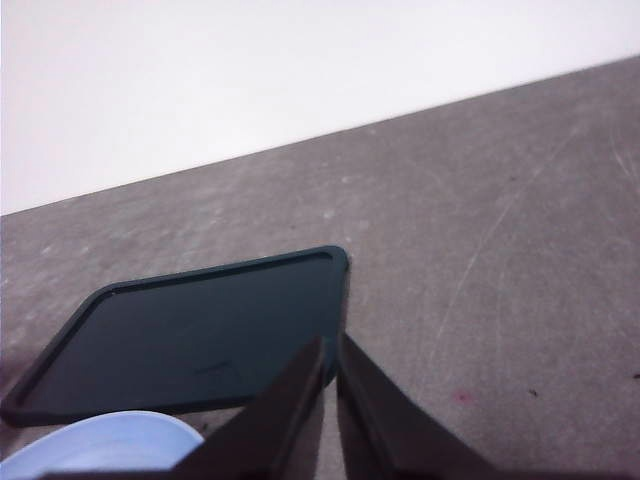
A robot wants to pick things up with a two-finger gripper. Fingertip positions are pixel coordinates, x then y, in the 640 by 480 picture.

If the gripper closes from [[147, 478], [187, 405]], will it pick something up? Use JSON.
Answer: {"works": true}

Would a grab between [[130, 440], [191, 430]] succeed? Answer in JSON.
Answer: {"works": false, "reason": "finger_hits_object"}

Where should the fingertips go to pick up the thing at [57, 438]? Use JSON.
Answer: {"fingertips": [[138, 476], [144, 397]]}

